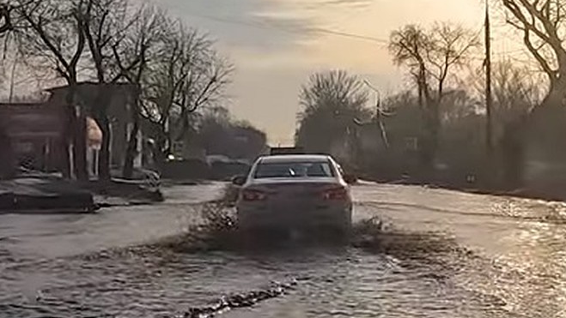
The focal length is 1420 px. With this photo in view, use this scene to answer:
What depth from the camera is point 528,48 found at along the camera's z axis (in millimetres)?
65046

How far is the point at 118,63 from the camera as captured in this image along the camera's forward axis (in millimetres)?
73558

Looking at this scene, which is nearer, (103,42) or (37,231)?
(37,231)

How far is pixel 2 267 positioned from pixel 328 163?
6.26 metres

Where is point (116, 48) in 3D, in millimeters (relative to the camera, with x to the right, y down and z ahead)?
(-8554, -5686, 73134)

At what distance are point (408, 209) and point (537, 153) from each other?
31553mm

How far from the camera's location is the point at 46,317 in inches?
479

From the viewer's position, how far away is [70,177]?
67662 mm

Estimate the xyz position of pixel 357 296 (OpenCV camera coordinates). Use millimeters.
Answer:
(727, 1337, 13848)

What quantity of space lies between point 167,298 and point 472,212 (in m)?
23.7

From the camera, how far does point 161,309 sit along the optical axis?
1268cm

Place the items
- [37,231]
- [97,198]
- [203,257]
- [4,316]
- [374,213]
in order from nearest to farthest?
[4,316] → [203,257] → [37,231] → [374,213] → [97,198]

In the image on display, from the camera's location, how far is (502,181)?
67.5 meters

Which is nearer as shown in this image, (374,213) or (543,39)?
(374,213)

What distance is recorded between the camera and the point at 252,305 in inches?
514

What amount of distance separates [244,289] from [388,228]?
439 inches

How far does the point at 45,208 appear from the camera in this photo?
3664 centimetres

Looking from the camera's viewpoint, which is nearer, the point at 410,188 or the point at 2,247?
the point at 2,247

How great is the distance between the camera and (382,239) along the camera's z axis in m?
21.7

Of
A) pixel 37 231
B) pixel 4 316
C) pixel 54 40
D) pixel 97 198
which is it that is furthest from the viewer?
pixel 54 40

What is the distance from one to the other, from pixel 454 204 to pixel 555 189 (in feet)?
48.8

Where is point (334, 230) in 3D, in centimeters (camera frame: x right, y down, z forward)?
(74, 103, 2051)

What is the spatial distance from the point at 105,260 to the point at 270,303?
233 inches
